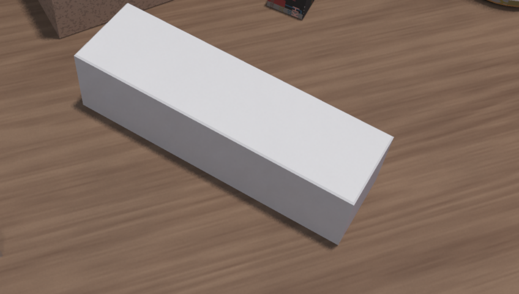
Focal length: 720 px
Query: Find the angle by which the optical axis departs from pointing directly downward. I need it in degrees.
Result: 34
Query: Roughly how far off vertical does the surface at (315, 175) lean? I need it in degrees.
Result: 90
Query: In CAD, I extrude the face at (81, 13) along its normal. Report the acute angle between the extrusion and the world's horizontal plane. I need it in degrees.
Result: 0
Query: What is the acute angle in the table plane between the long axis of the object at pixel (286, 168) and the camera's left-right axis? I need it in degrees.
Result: 30
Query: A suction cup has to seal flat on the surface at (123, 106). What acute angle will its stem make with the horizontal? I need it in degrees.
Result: 0
